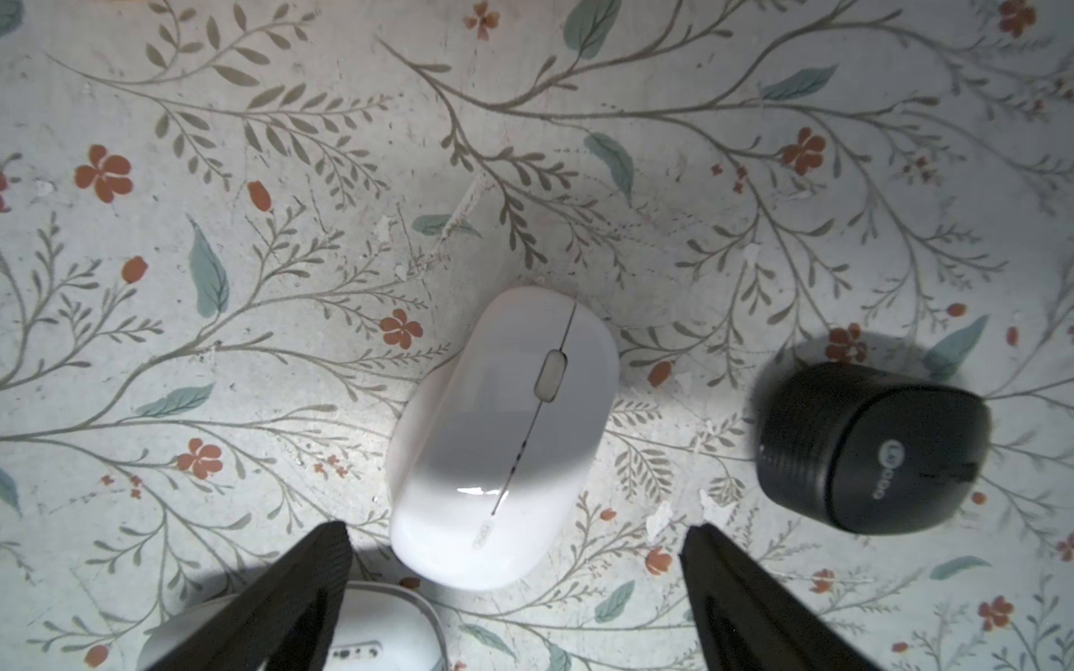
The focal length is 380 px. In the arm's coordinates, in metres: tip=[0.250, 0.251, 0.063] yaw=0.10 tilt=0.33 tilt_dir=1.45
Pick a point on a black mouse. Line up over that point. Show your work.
Black mouse: pixel (871, 447)
Where the gripper would land: (516, 479)
Error right in the image ≈ 0.126 m
Error up in the image ≈ 0.006 m
Image right, in the arm's axes = (cos(yaw), sin(yaw)) = (cos(0.10), sin(0.10)) = (0.995, 0.100)
Image up, in the arm's axes = (-sin(yaw), cos(yaw)) = (-0.100, 0.995)
Move = error right * image right + error up * image up = 0.126 * (0.995, 0.100) + 0.006 * (-0.100, 0.995) = (0.125, 0.019) m
Target = tip + move = (0.250, 0.251) + (0.125, 0.019) = (0.375, 0.270) m
Distance to move = sqrt(0.125^2 + 0.019^2) = 0.126 m
Lined up before moving (within 0.02 m)? 0.126 >= 0.02, so no
